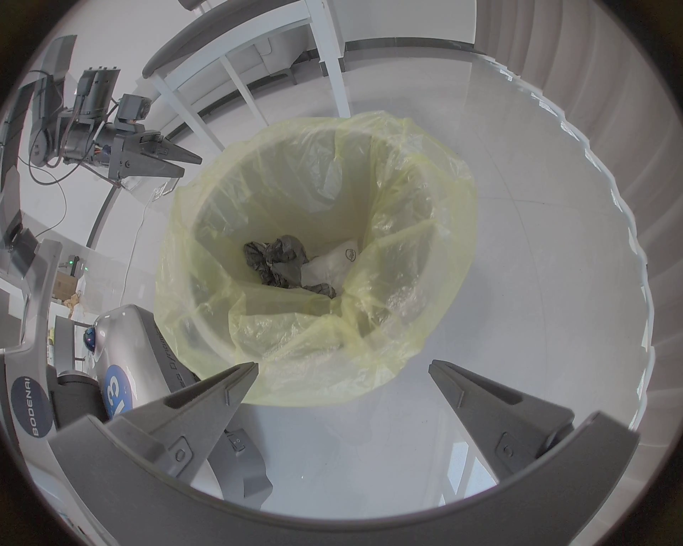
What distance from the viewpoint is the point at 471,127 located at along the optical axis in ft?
1.36

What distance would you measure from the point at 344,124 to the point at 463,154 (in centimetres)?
44.8

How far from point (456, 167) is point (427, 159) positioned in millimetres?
24

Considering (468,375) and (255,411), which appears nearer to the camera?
(468,375)

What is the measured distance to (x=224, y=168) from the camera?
16.4cm

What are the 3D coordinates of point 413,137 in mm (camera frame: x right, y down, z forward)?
(58, -109, 121)

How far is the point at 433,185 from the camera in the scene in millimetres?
113

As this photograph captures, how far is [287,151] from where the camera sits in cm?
17.2

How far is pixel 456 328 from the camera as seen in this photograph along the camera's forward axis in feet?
0.94

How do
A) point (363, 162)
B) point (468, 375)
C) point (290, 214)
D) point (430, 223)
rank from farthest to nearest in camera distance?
point (290, 214) > point (363, 162) > point (430, 223) > point (468, 375)

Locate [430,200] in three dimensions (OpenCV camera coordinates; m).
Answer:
(0.060, -0.049, 0.111)

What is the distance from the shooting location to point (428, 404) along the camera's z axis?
0.843 ft

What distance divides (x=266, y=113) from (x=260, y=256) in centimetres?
96.0

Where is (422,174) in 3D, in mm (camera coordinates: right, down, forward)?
(58, -70, 115)

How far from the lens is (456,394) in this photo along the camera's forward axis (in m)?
0.07

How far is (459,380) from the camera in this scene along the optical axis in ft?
0.22

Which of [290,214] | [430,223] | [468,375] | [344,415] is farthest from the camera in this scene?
[344,415]

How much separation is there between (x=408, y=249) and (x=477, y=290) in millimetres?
284

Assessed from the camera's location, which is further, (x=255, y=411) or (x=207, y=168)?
(x=255, y=411)

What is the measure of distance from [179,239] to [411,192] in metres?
0.20

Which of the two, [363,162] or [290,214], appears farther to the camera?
[290,214]

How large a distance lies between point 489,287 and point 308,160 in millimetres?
367

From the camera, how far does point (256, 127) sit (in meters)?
0.67
